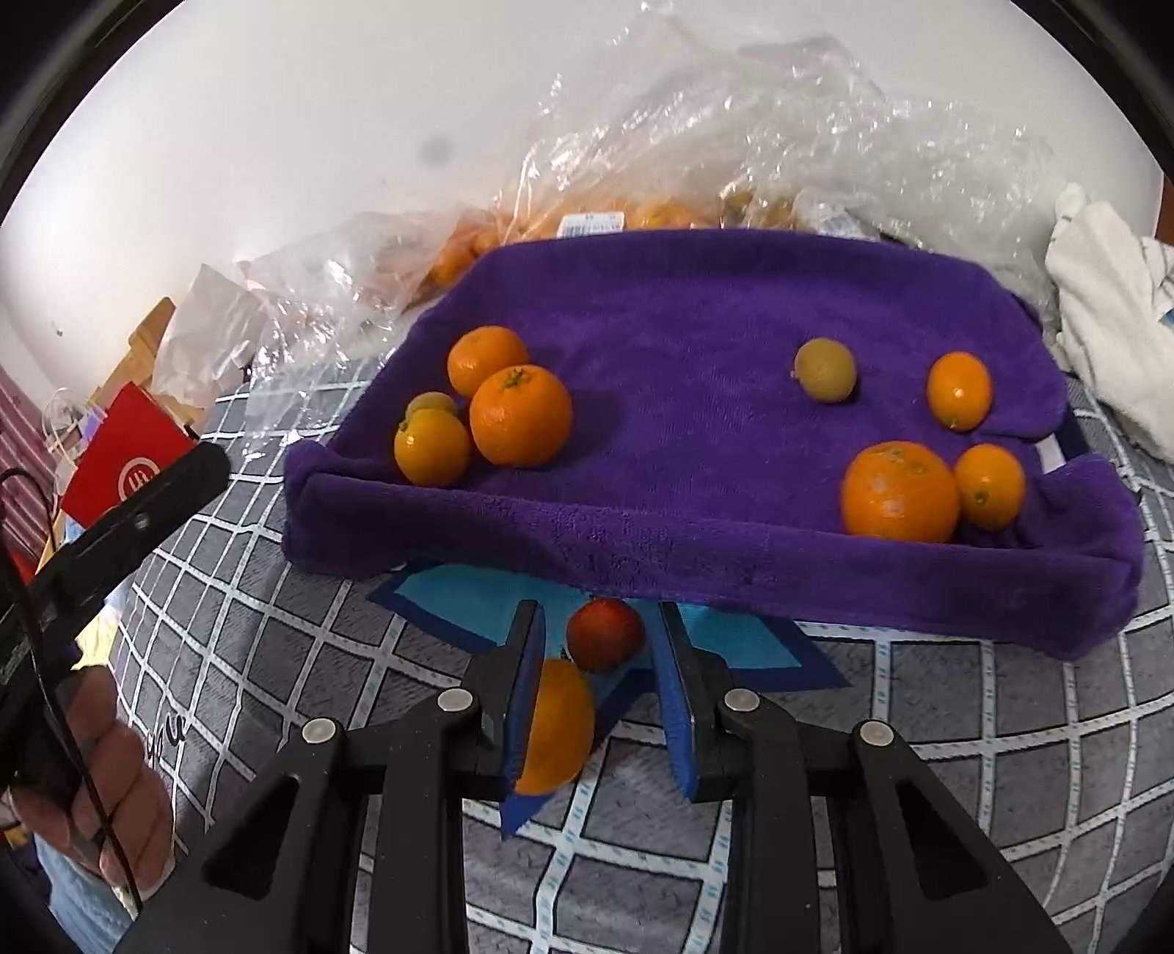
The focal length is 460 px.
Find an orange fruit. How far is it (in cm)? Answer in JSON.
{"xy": [560, 722], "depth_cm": 11.0}
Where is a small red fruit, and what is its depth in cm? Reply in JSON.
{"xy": [606, 633], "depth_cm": 12.5}
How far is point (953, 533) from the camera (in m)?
0.110
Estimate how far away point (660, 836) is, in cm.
10.1
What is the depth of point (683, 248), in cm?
23.7
